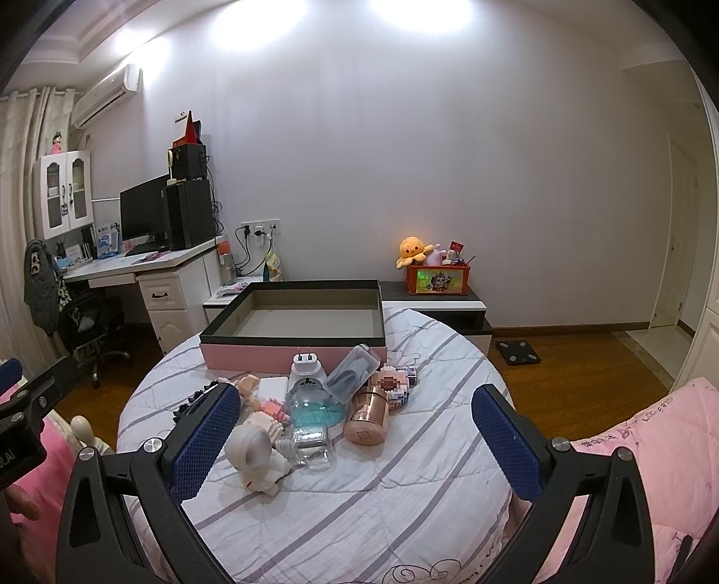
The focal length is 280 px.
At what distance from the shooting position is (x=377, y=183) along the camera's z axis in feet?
4.681

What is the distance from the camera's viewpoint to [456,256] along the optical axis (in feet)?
4.952

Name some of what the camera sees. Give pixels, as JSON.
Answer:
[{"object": "pink box", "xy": [295, 330]}]

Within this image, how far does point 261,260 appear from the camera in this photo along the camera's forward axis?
64.17 inches

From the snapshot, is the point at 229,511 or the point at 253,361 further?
the point at 253,361

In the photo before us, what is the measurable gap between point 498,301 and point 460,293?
0.445m

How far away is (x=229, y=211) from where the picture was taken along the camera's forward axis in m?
1.523

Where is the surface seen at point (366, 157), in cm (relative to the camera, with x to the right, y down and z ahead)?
(6.5, -83.3, 136.9)

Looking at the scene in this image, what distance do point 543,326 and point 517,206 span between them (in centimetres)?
91.8

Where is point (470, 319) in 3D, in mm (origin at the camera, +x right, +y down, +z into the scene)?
(594, 59, 1334)

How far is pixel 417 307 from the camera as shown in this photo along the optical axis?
1.317 meters

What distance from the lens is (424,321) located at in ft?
1.690

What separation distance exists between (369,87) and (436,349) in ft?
4.944

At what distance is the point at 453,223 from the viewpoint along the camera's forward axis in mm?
1493

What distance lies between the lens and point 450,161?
134.3 cm

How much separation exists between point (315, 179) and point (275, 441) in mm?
1461

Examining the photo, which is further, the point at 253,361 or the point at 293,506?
the point at 253,361

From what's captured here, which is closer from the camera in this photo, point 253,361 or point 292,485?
point 292,485
